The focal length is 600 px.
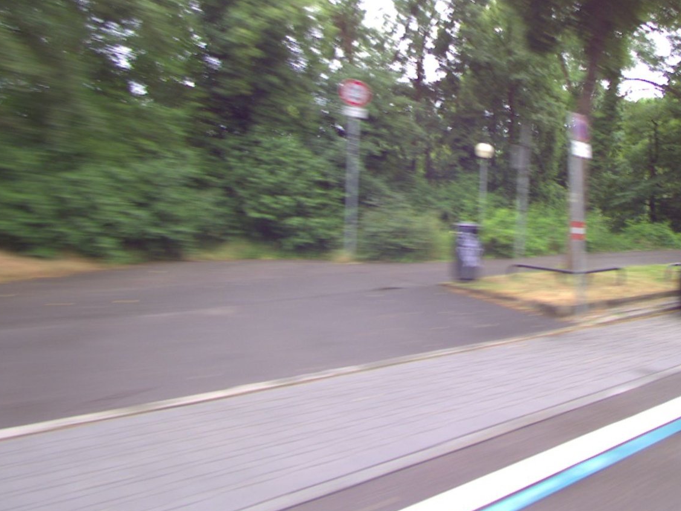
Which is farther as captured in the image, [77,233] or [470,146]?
[470,146]

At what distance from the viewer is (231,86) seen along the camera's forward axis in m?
17.0

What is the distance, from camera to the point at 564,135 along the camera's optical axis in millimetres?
47008

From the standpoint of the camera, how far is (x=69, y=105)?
12621 millimetres

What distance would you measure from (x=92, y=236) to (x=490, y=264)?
8.69m

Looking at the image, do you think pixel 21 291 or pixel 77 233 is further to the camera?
pixel 77 233

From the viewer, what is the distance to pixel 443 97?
112 feet

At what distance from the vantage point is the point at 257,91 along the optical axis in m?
19.8

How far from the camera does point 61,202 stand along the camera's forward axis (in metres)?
12.1

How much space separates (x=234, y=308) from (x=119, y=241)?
6853 mm

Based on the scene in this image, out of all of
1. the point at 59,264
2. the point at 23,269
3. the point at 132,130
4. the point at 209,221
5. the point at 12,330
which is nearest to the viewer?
the point at 12,330

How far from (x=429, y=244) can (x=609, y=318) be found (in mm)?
6492

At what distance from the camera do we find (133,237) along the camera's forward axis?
1408 cm

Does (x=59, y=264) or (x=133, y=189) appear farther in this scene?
(x=133, y=189)

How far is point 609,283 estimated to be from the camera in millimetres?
10166

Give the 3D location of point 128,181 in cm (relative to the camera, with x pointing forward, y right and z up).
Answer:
(1427, -477, 166)

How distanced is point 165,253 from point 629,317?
35.0 ft

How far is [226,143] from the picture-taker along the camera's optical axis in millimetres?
18873

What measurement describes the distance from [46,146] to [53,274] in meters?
3.45

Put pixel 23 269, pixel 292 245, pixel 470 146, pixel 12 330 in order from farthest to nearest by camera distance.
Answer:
1. pixel 470 146
2. pixel 292 245
3. pixel 23 269
4. pixel 12 330

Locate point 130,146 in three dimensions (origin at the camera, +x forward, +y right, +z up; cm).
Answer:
(1518, -506, 258)

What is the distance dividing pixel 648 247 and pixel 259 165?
550 inches

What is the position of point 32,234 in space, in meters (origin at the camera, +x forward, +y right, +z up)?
(11.91, -5.67, 0.41)
